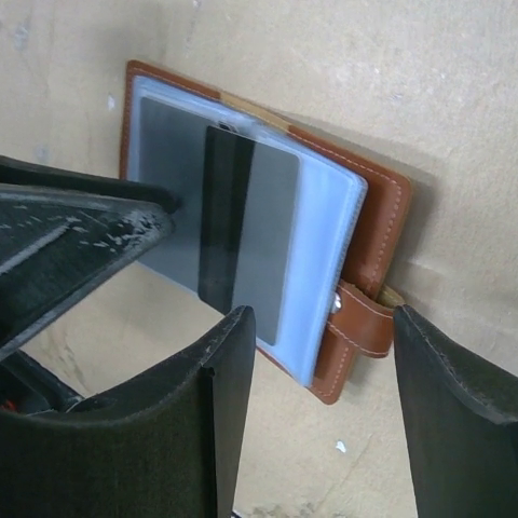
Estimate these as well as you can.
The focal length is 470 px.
To be level with the wallet near <355, 334>, the gripper must still advance 0.6 centimeters.
From the hand's current position, the wallet near <355, 334> is to the right.
